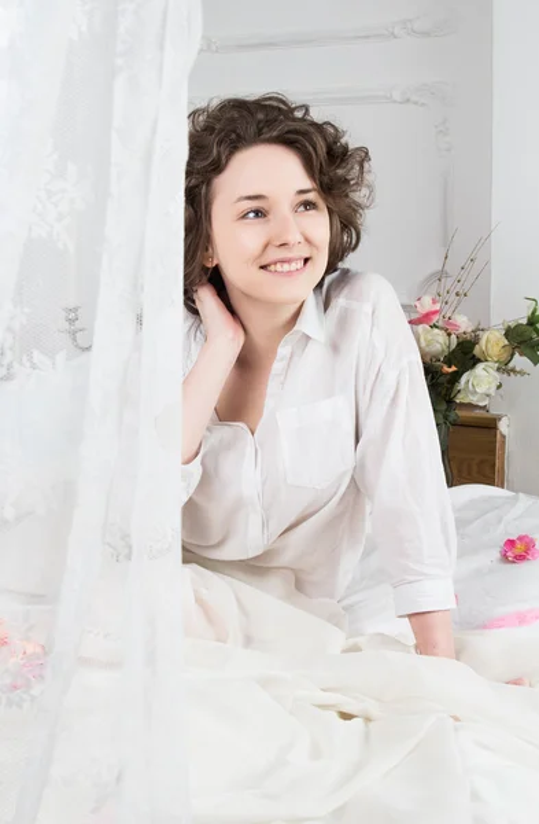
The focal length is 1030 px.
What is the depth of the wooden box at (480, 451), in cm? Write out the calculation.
Opposite edges: (473, 406), (473, 484)
Actual size ~ 23.5 cm
Size in the image = 484 - 406 = 78 px
Depth = focal length * actual size / size in the image = 1030 * 23.5 / 78 = 310.3 cm
